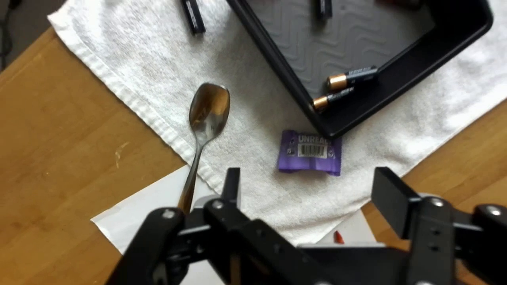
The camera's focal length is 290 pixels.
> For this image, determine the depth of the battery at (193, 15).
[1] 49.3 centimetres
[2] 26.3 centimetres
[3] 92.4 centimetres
[2] 26.3 centimetres
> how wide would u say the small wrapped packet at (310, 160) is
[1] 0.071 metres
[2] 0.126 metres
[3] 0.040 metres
[3] 0.040 metres
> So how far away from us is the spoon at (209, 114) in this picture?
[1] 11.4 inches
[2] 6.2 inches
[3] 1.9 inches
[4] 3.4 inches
[1] 11.4 inches
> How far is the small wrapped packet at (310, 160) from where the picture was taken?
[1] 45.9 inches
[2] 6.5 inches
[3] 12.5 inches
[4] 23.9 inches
[3] 12.5 inches
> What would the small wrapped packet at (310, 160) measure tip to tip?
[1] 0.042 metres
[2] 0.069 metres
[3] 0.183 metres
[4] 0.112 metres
[2] 0.069 metres
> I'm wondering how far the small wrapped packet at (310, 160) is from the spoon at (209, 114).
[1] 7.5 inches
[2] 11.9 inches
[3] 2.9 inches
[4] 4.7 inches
[4] 4.7 inches
